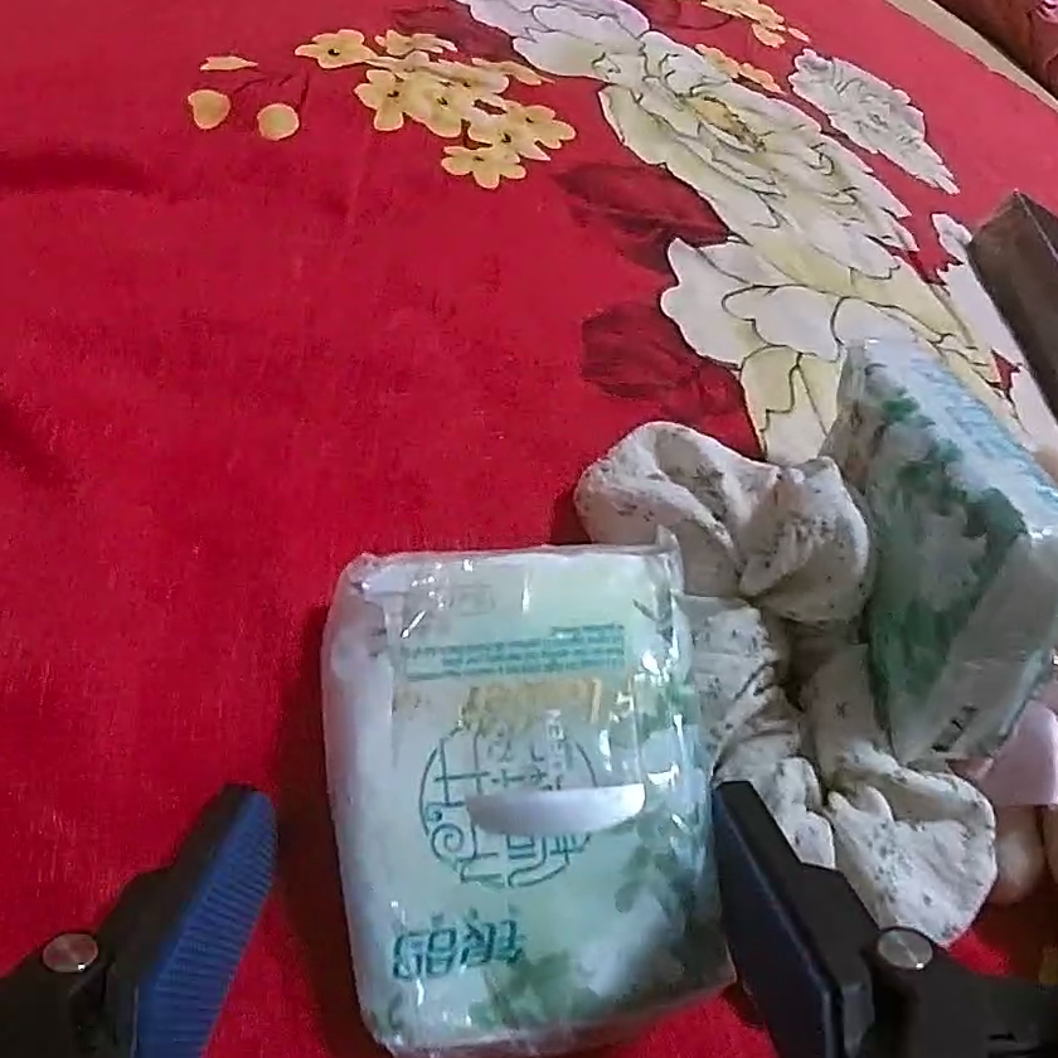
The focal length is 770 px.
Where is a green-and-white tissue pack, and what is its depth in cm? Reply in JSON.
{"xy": [518, 767], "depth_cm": 10.3}
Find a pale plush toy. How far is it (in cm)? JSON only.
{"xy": [1057, 784], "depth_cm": 12.6}
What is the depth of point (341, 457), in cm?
14.3
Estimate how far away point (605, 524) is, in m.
0.139
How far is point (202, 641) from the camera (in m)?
0.121
